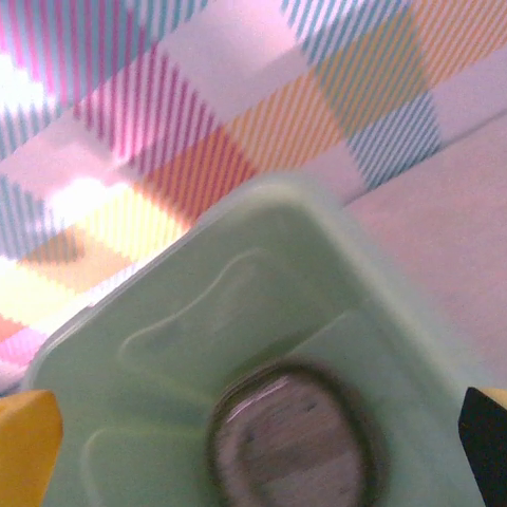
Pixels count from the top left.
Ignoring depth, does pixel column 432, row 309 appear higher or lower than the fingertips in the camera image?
In the camera image, pixel column 432, row 309 appears higher than the fingertips.
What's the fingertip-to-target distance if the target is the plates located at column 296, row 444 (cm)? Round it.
The plates located at column 296, row 444 is 29 centimeters away.
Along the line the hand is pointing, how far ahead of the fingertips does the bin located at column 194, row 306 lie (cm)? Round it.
Close to 20 centimeters.
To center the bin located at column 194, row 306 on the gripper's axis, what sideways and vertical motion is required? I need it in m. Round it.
You'd move 0.05 meters left and 0.10 meters down.
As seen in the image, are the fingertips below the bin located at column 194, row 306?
Yes.
